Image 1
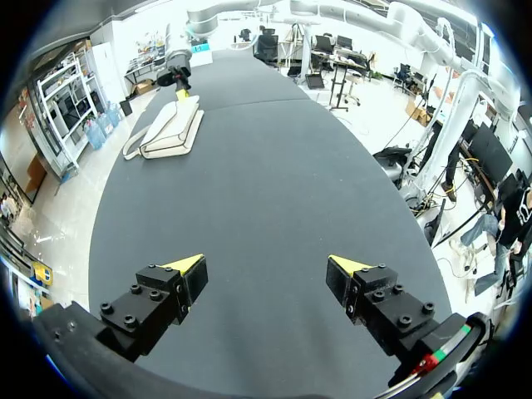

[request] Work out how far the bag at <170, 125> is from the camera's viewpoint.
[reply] 14.3 in
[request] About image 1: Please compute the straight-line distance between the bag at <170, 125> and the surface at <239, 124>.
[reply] 7.3 in
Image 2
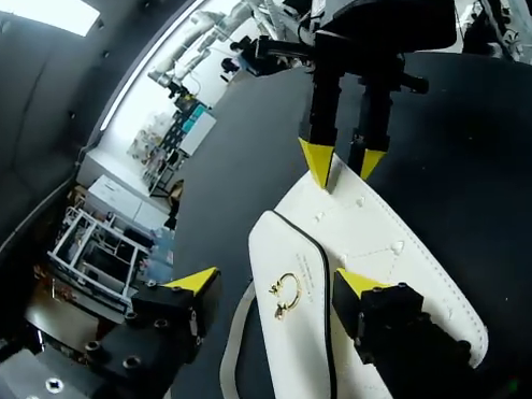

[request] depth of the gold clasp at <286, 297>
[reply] 6.1 in
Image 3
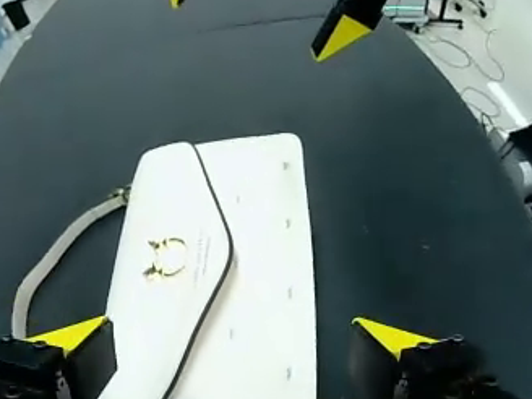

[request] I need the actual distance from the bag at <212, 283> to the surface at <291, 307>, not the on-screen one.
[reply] 1.9 in
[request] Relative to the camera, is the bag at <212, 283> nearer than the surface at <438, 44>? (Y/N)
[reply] Y
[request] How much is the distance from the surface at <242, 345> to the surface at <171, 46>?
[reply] 17.0 in
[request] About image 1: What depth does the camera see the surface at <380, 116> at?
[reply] 85.2 in
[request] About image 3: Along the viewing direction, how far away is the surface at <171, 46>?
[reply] 17.9 in
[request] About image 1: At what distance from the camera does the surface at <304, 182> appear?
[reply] 12.8 in
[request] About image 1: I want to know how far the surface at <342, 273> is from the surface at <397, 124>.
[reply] 125.8 in
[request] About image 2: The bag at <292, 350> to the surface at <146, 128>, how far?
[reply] 241.9 in
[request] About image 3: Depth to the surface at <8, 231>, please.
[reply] 11.5 in
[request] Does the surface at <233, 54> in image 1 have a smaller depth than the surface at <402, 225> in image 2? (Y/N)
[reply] N
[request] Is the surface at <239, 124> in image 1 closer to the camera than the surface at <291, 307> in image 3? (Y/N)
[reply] N
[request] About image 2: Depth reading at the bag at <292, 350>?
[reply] 5.0 in
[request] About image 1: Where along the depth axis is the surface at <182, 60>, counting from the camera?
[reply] 15.1 in
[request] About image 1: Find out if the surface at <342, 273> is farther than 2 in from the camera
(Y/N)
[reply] Y
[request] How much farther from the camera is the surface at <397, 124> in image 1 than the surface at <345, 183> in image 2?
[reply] 76.3 in
